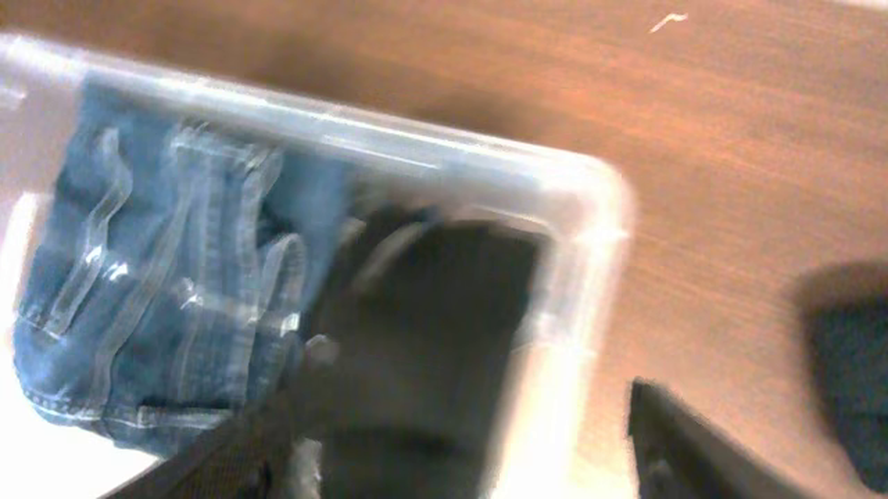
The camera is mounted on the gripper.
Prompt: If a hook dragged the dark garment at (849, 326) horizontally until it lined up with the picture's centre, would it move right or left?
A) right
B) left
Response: B) left

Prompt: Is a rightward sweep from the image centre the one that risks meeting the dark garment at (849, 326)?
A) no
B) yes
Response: B) yes

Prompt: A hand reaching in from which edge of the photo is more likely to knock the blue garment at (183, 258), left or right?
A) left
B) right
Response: A) left

